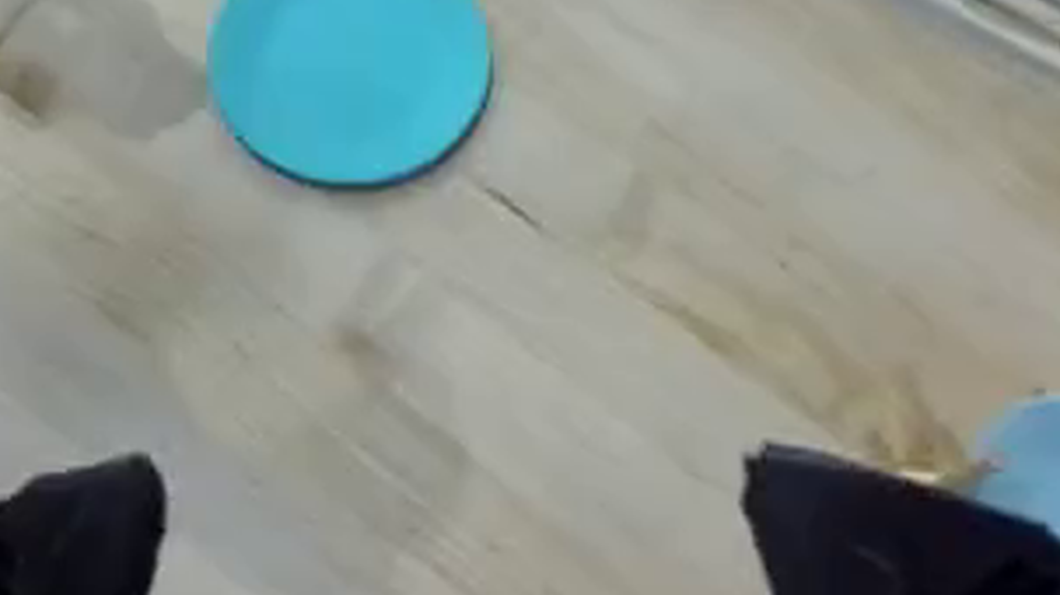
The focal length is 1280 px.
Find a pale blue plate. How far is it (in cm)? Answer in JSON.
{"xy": [348, 64], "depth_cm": 52.6}
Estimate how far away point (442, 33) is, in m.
0.53
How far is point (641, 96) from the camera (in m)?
0.53
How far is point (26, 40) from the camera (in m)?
0.53
